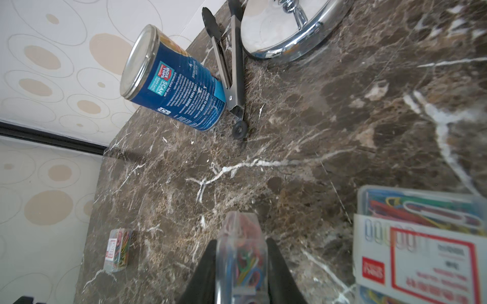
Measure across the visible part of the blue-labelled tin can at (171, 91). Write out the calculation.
Actual size ≈ 7.4 cm
Endpoints: (161, 113), (189, 56)
Size in pixels = √((189 - 161)² + (113 - 56)²) = 64 px
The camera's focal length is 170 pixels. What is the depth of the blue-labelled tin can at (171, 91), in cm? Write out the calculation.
Distance from the camera = focal length × actual size / size in pixels = 170 × 7.4 / 64 = 19.7 cm
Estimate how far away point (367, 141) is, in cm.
13.1
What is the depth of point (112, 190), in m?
0.49
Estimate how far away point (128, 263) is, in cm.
32.5
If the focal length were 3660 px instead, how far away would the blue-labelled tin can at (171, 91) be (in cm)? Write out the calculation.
Distance from the camera = focal length × actual size / size in pixels = 3660 × 7.4 / 64 = 423.2 cm
